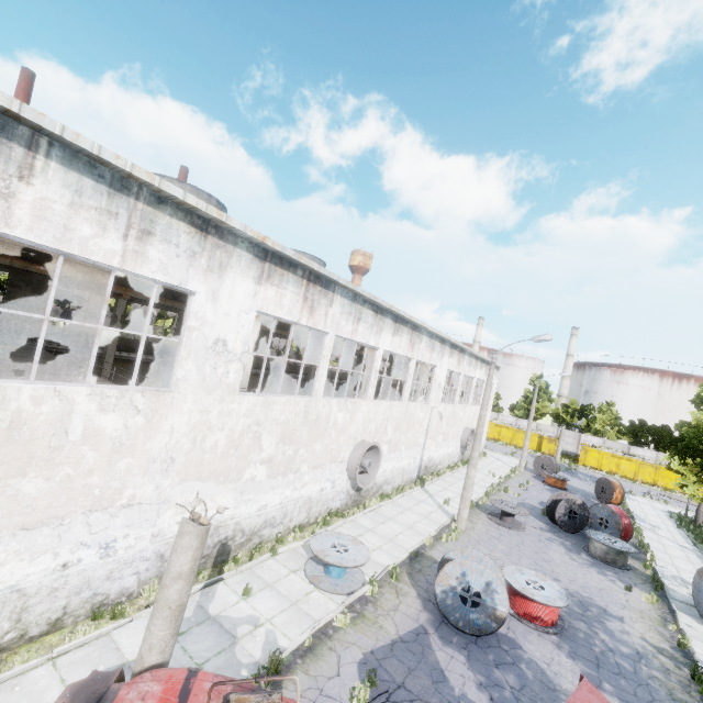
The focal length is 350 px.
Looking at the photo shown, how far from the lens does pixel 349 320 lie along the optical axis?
14734mm

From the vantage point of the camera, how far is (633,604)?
13898 mm

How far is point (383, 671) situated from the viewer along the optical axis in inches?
331

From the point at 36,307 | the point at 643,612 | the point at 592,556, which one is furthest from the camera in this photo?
the point at 36,307

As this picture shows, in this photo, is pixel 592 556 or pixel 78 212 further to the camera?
pixel 592 556

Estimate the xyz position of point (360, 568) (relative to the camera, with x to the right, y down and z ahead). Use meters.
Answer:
(0.33, 7.68, 12.45)

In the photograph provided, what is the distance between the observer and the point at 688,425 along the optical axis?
2827 centimetres

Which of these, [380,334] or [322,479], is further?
[380,334]

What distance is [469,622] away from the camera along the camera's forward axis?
10.3 metres

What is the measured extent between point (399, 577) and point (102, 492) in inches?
386

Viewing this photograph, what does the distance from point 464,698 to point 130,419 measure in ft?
33.2

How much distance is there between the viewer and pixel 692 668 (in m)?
10.4

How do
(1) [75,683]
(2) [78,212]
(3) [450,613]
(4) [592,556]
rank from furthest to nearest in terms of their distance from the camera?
(4) [592,556] → (3) [450,613] → (2) [78,212] → (1) [75,683]

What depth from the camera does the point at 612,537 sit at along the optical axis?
1845cm

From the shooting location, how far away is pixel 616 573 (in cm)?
1631

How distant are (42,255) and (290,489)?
2025 cm

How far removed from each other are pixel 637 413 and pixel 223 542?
88.3 metres

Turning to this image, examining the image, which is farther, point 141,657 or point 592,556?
point 592,556

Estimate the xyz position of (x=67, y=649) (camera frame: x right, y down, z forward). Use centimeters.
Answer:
(-588, 617, 727)

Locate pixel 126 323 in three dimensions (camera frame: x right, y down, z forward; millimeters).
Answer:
(-19831, -2473, 31031)

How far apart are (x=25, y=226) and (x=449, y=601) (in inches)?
540

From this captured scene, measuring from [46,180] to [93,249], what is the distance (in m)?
1.32

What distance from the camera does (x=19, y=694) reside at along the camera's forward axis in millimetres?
6320
